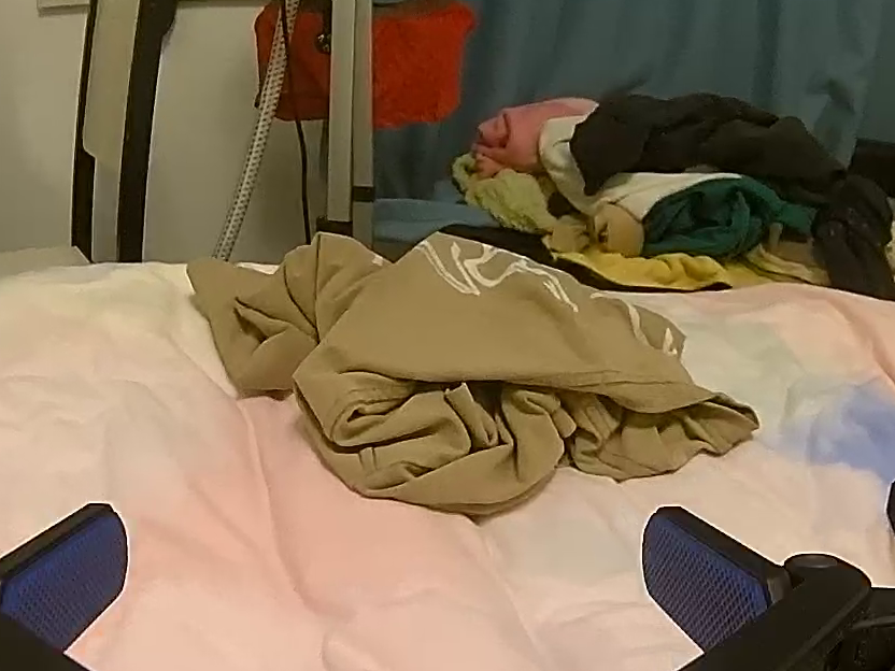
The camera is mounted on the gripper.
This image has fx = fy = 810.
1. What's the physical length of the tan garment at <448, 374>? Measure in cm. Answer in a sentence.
The estimated length of the tan garment at <448, 374> is 35 centimetres.
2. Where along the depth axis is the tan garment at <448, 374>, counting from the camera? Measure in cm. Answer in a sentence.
Along the camera's viewing axis, the tan garment at <448, 374> is 41 centimetres out.
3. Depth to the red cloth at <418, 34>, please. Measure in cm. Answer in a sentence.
The range from the camera to the red cloth at <418, 34> is 116 centimetres.
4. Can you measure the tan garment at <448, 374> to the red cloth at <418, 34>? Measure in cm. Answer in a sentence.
The tan garment at <448, 374> and the red cloth at <418, 34> sit about 88 centimetres from each other.
